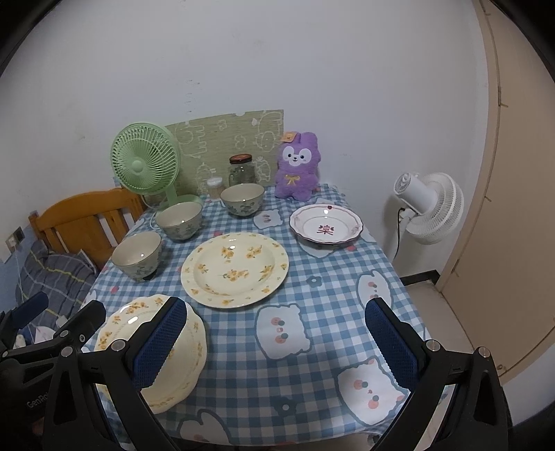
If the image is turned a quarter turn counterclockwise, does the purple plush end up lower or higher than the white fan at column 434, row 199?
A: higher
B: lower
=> B
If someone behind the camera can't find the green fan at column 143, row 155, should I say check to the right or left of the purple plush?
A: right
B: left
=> B
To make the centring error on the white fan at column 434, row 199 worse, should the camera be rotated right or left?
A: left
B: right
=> A
